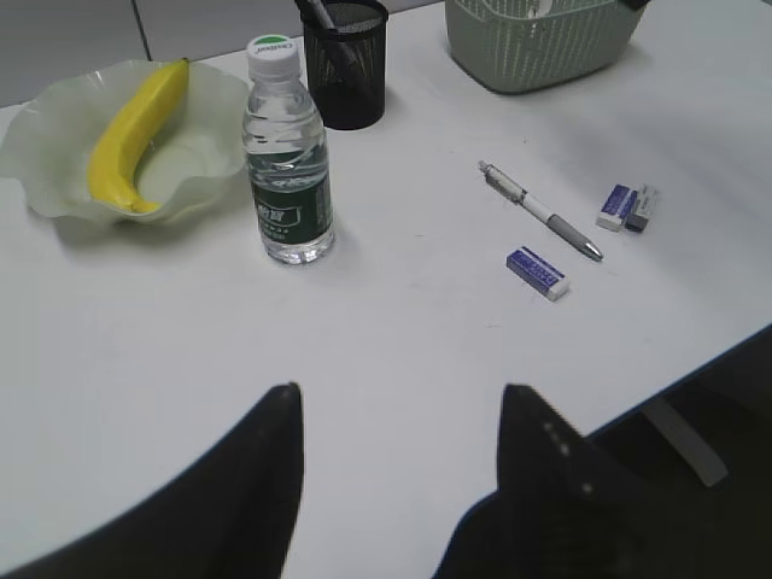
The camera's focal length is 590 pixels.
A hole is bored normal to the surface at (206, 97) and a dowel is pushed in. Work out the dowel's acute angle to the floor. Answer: roughly 36 deg
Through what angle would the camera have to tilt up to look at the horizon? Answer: roughly 51 deg
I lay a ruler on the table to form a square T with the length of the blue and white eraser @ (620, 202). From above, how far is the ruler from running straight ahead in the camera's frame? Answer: roughly 57 deg
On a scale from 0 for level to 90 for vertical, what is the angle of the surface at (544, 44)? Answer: roughly 85 deg
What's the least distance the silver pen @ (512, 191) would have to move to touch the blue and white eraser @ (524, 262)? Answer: roughly 4 centimeters
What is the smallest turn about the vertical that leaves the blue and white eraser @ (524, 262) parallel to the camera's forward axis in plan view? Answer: roughly 39 deg
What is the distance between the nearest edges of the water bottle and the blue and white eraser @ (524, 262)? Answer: roughly 14 centimeters
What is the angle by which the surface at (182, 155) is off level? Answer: roughly 4 deg
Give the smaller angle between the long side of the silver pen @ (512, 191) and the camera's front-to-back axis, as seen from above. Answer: roughly 39 deg
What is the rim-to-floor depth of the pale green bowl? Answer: roughly 5 centimeters
